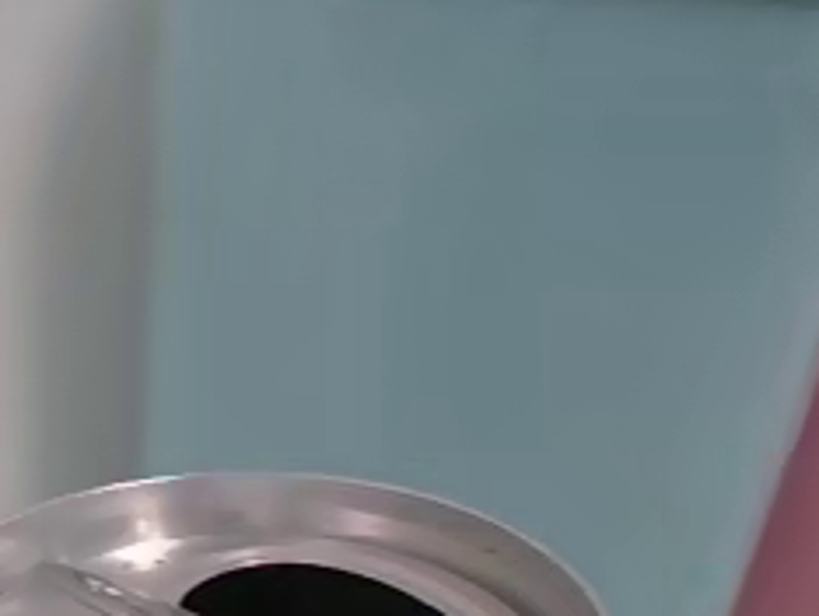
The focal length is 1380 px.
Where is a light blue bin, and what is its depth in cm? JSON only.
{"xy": [593, 215], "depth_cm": 23.3}
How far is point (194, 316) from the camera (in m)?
0.28
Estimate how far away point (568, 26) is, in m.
0.21
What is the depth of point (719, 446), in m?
0.27
